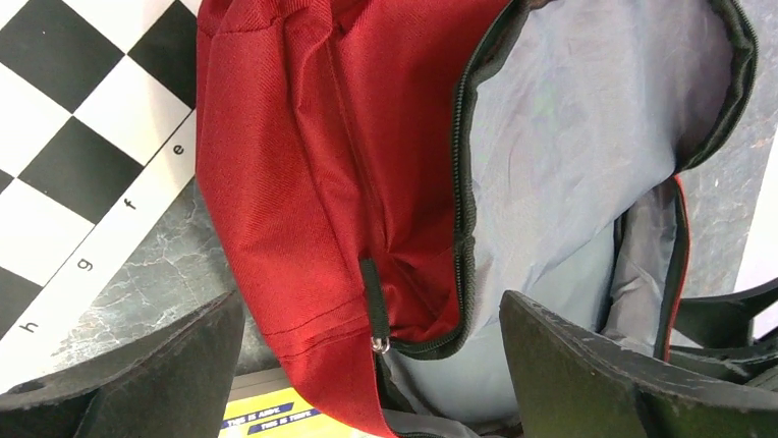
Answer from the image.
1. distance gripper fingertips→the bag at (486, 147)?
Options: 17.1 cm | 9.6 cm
9.6 cm
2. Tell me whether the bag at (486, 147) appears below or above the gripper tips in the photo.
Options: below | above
above
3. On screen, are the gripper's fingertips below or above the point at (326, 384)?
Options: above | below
above
